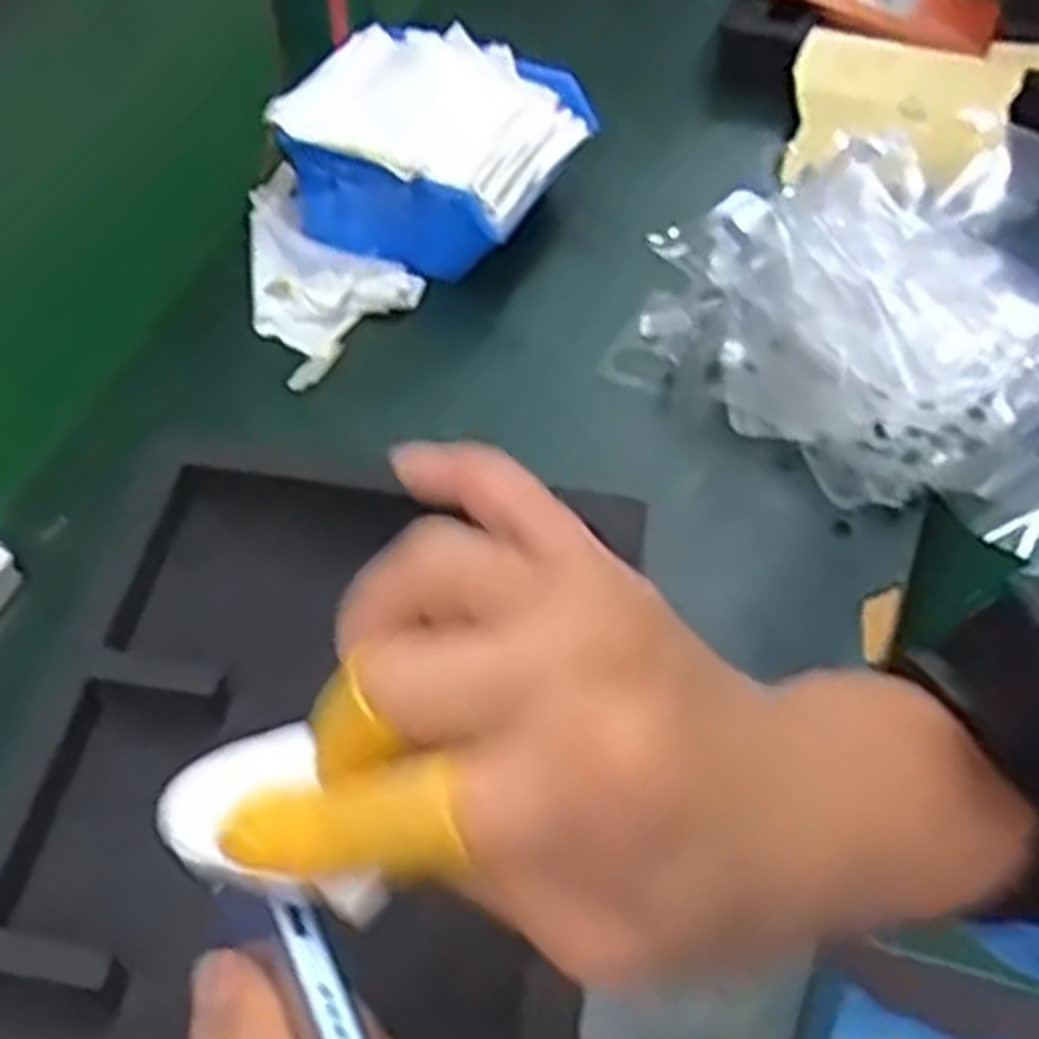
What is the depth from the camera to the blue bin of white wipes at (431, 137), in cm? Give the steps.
Opposite edges: (264, 117), (597, 117)
True size across the line of sight ≈ 18.0 cm
Apparent size = 597 - 264 = 333 px
Focal length ≈ 1270 px
Distance = focal length * true size / apparent size = 1270 * 18.0 / 333 = 68.6 cm
